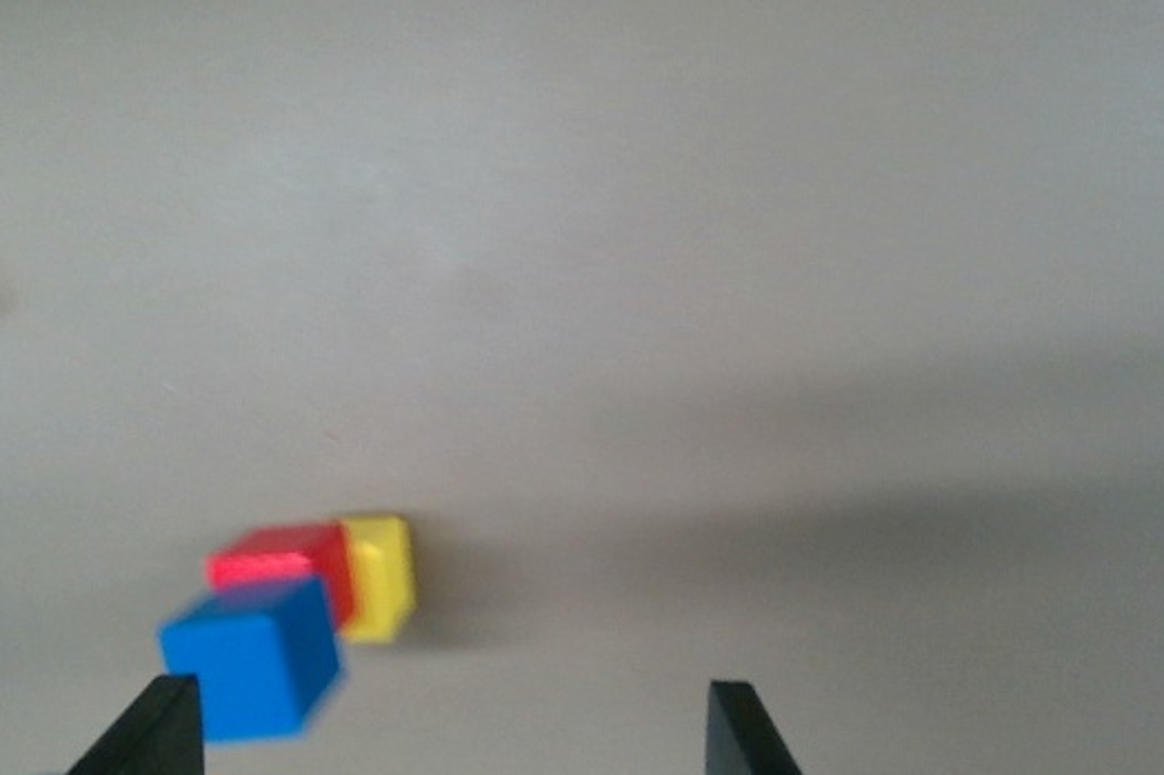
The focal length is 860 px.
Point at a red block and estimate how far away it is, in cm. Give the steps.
Position in the image: (272, 554)
Edges: (207, 576), (349, 576)
Span in pixels = 349 - 207 = 142 px
True span ~ 6.3 cm
Distance = focal length * true span / span in pixels = 860 * 6.3 / 142 = 38.2 cm
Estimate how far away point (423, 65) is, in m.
0.428
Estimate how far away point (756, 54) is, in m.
0.404
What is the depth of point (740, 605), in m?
0.443
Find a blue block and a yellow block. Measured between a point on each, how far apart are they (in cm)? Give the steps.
Blue block: at (261, 647), depth ~ 32.0 cm
Yellow block: at (378, 540), depth ~ 42.9 cm
Difference in the image plane ~ 3.3 cm
Depth difference = 42.9 - 32.0 = 10.9 cm
Straight-line distance = sqrt(difference in the image plane**2 + depth difference**2) = sqrt(3.3**2 + 10.9**2) = 11.4 cm
